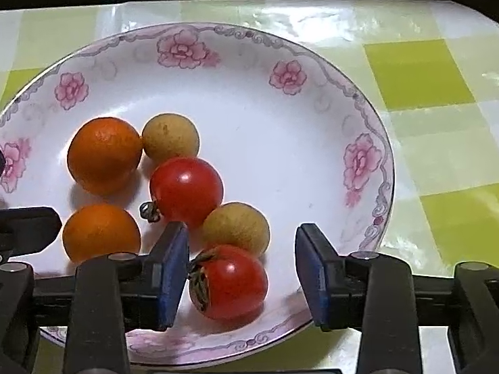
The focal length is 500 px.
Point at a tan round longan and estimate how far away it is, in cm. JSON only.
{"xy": [236, 229], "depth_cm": 18.6}
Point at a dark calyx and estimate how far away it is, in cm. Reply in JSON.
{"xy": [201, 288], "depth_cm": 15.6}
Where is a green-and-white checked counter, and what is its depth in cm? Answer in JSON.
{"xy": [481, 111], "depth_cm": 26.1}
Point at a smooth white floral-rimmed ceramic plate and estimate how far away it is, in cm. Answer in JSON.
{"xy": [370, 171], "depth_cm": 20.5}
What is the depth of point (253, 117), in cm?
25.3
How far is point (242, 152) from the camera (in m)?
0.239
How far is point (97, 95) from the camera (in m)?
0.257
